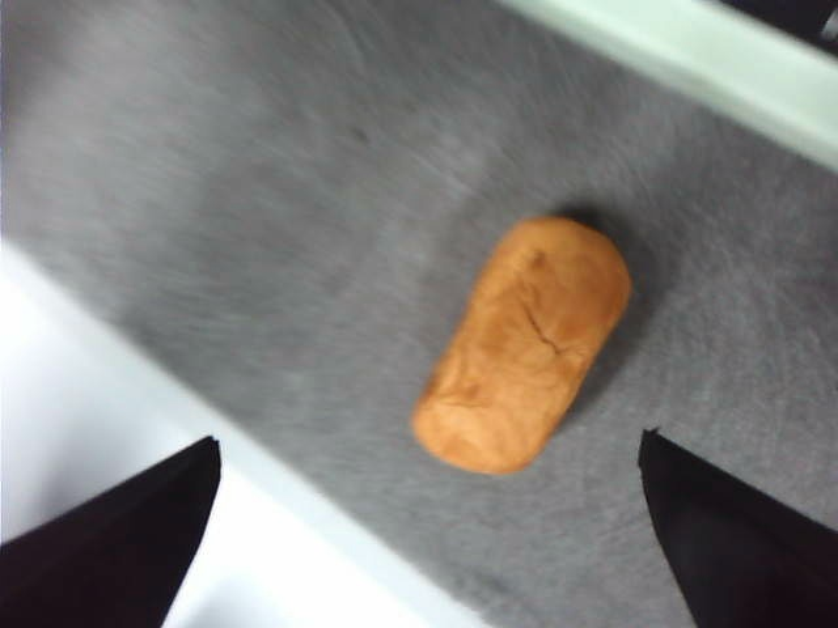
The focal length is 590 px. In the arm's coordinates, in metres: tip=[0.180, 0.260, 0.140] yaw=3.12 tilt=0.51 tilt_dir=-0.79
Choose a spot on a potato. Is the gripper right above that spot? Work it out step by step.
Potato: at (524, 343)
Where the gripper would land: (509, 402)
Error right in the image ≈ 0.005 m
Error up in the image ≈ 0.018 m
Image right, in the arm's axes = (cos(yaw), sin(yaw)) = (cos(3.12), sin(3.12)) = (-1.000, 0.022)
Image up, in the arm's axes = (-sin(yaw), cos(yaw)) = (-0.022, -1.000)
Move = error right × image right + error up × image up = 0.005 × (-1.000, 0.022) + 0.018 × (-0.022, -1.000) = (-0.005, -0.018) m
New position = tip + move = (0.180, 0.260) + (-0.005, -0.018) = (0.175, 0.242) m
Distance to move = √((-0.005)² + (-0.018)²) = 0.019 m
Lined up (within 0.02 m)? 0.019 < 0.02, so yes
